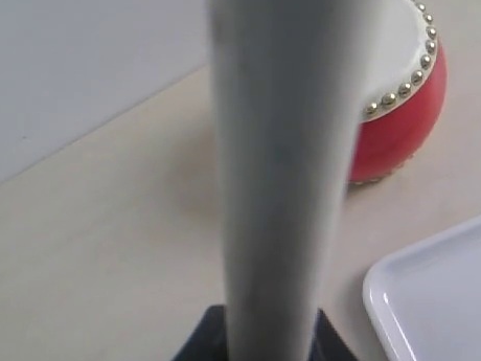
the drum at column 409, row 75 measured length:
5 inches
range to the drum at column 409, row 75:
13 inches
